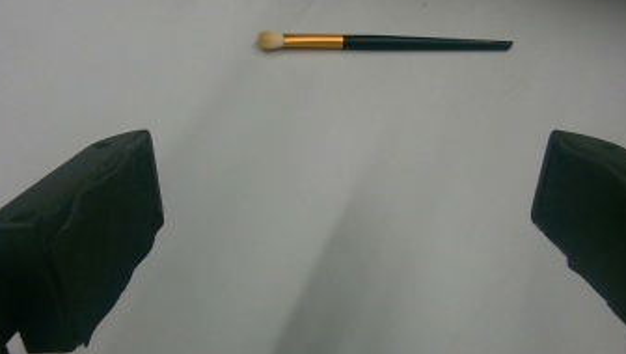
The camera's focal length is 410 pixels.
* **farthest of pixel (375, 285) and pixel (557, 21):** pixel (557, 21)
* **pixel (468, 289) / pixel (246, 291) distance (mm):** 96
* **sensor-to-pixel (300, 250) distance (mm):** 178
